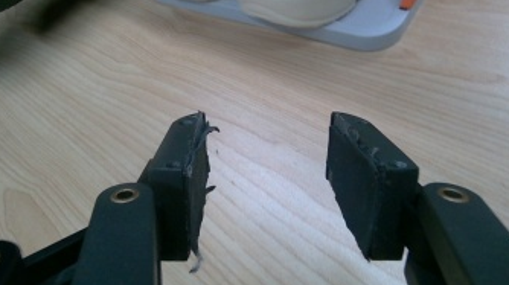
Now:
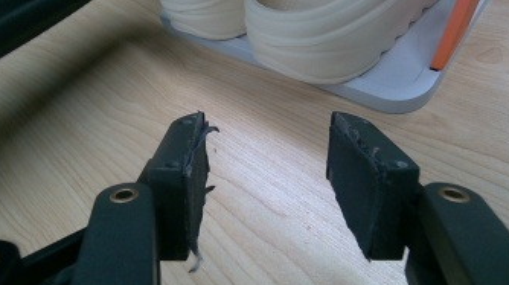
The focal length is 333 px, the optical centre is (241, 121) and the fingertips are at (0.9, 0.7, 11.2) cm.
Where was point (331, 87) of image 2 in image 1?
[312, 32]
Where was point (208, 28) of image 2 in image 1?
out of view
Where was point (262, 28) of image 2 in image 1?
out of view
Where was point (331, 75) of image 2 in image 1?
[312, 17]
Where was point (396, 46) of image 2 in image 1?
out of view
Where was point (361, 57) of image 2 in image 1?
[339, 0]
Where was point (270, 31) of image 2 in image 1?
out of view
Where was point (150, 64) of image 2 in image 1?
[140, 30]
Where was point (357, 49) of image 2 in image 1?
out of view
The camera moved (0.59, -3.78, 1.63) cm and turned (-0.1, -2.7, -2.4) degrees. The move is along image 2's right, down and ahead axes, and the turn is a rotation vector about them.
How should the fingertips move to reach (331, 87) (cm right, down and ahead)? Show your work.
Same point in image 1: (312, 32)
Lens distortion: small
Without the rotation = (312, 32) rotated by (0.1, 2.7, 2.4) degrees = (332, 34)
Disparity in y = 34 − 87 = -53 px
Pixels from centre = 34 − 121 = -87 px
Depth = (focal length × move down − pixels from centre × move ahead) / disparity = (333 × (-3.78) − (-87) × 1.63) / (-53) = (-1258.74 − (-141.81)) / (-53) = -1116.93 / (-53) = 21.1 cm
Right of the camera = (x − centre x) × depth / focal length = (331 − 241) × 21.1 / 333 = 5.7 cm
Down from the camera = (y − centre y) × depth / focal length = (87 − 121) × 21.1 / 333 = -2.2 cm
From the fingertips = (right, down, depth) − fingertips = (5.7, -2.2, 21.1) − (0.9, 0.7, 11.2) = (4.8, -2.9, 9.9) cm
Between the fingers? no
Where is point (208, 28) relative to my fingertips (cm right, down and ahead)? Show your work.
Same point in image 1: out of view, so can't triangulate
Depth ≈ 24.7 cm
Right of the camera = (x − centre x) × depth / focal length = (208 − 241) × 24.7 / 333 = -2.4 cm
Down from the camera = (y − centre y) × depth / focal length = (28 − 121) × 24.7 / 333 = -6.9 cm
From the fingertips = (right, down, depth) − fingertips = (-2.4, -6.9, 24.7) − (0.9, 0.7, 11.2) = (-3.3, -7.6, 13.5) cm
Between the fingers? no
